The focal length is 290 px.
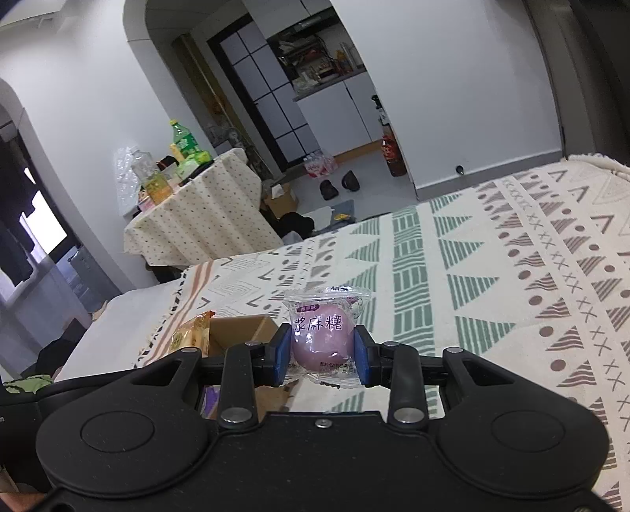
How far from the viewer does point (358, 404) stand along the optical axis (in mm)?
304

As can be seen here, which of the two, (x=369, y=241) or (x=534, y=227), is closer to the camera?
(x=534, y=227)

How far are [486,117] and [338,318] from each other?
150.9cm

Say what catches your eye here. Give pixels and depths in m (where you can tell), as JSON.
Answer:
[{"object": "box", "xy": [240, 329], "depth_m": 0.375}, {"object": "clear-wrapped purple mochi", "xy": [324, 338]}, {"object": "cracker packet", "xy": [191, 333]}]

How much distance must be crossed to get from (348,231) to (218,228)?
52.1 cm

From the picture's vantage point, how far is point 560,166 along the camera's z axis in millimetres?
423

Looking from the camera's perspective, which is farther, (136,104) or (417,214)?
(136,104)

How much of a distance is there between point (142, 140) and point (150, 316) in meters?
1.415

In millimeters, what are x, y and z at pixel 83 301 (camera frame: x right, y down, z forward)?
(-2282, 408, 2084)

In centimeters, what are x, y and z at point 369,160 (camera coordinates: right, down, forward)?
(39.6, -84.4, 241.7)

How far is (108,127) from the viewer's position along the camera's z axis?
1.432 m

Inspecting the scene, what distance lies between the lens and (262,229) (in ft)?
3.456

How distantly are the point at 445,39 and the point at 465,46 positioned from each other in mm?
101

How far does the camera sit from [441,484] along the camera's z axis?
0.117 feet

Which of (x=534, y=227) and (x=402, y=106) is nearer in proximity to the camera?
(x=534, y=227)

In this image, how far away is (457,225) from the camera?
472 millimetres

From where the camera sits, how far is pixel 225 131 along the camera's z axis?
2957 millimetres

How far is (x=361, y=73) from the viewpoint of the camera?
2181 millimetres
